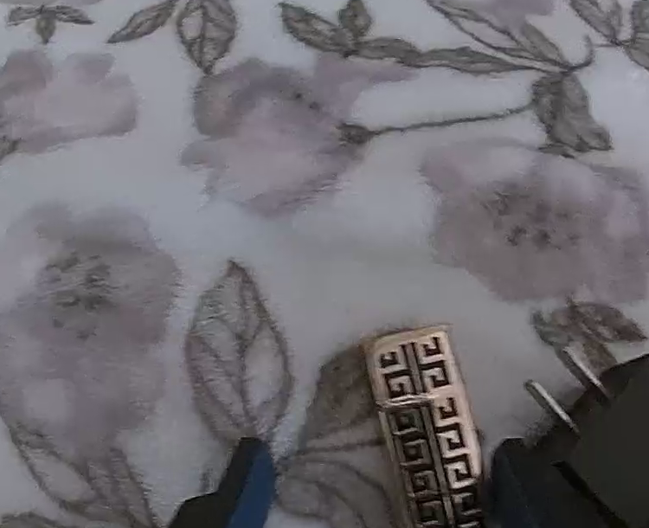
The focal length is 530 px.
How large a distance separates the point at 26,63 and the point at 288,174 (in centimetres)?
11.2

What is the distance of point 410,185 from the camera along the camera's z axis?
14.7cm

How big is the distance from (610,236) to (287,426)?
0.108 metres

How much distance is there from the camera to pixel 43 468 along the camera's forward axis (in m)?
0.121

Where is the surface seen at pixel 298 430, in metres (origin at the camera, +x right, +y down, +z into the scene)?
(-0.007, 0.041, 0.127)

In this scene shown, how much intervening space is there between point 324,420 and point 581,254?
87mm

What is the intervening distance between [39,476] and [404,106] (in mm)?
149

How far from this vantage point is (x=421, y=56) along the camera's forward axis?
16.3cm

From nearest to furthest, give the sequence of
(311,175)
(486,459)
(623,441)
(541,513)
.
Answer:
(541,513), (623,441), (486,459), (311,175)

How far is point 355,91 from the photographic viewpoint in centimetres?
15.7

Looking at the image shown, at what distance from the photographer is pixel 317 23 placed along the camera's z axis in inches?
6.57

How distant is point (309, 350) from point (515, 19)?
13.9 cm

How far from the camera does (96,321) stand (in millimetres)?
134

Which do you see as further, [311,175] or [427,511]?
[311,175]

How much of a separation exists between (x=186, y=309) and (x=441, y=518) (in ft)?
0.269

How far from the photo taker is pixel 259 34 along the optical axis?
16.5 centimetres

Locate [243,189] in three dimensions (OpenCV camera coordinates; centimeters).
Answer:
(-2.3, -2.1, 14.6)

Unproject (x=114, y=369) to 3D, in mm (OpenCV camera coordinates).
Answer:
(-56, 26, 130)

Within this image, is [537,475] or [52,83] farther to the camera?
[52,83]

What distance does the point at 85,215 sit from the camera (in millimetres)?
143

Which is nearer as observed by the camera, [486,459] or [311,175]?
[486,459]

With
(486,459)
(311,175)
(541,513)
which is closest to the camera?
(541,513)

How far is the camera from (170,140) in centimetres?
15.1
